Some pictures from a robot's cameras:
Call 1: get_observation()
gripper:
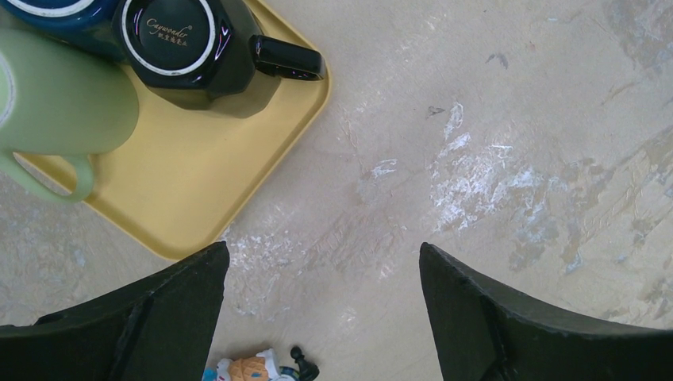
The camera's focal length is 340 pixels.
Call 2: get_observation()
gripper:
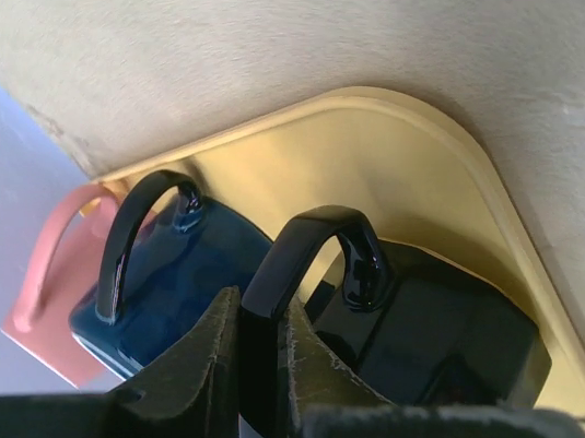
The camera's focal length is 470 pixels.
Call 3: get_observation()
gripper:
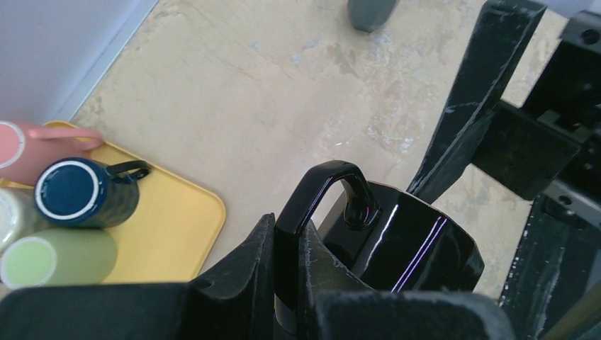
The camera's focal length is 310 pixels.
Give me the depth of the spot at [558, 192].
approximately 0.164 meters

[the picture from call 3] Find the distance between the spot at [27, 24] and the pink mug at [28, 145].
approximately 0.159 meters

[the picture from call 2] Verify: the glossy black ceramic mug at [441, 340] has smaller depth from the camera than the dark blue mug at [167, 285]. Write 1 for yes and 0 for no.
1

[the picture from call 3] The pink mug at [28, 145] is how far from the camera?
approximately 0.348 meters

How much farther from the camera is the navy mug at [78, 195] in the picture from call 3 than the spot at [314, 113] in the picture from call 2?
0.210 meters

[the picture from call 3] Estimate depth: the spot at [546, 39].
approximately 0.544 meters

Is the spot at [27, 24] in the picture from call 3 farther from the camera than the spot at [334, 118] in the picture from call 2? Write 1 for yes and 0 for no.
1

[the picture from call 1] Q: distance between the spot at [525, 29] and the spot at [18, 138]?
approximately 0.376 meters

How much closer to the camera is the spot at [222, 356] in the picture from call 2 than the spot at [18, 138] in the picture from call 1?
0.103 meters

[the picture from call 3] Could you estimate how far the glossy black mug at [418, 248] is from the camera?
approximately 0.141 meters

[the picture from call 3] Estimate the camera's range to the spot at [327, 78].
approximately 0.501 meters

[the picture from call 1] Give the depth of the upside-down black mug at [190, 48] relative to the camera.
approximately 0.174 meters

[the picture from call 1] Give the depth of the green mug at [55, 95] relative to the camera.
approximately 0.204 meters

